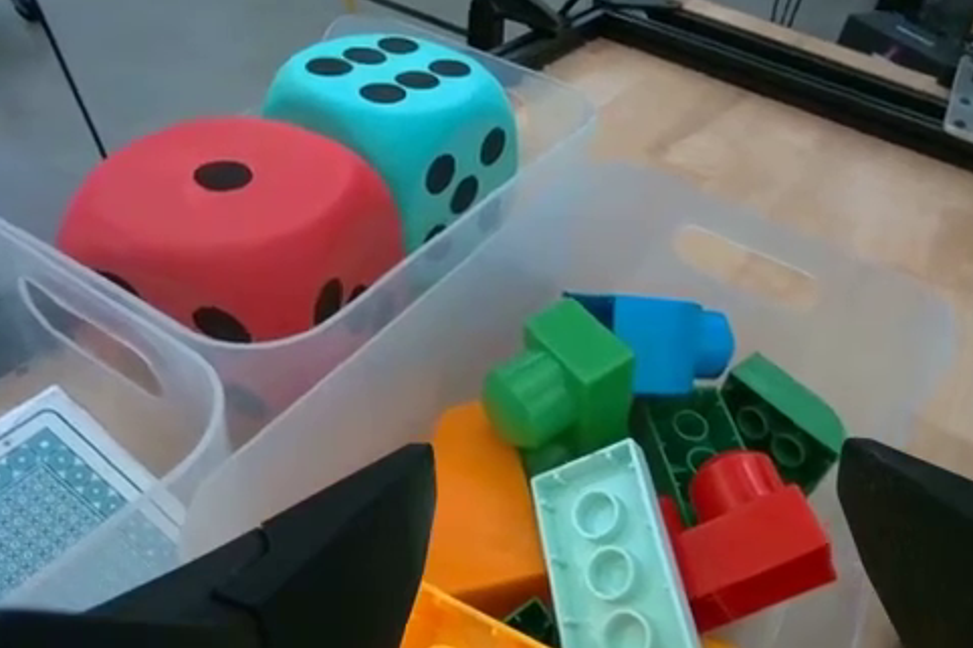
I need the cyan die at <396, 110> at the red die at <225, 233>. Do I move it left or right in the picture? left
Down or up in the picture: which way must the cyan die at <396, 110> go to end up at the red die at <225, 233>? down
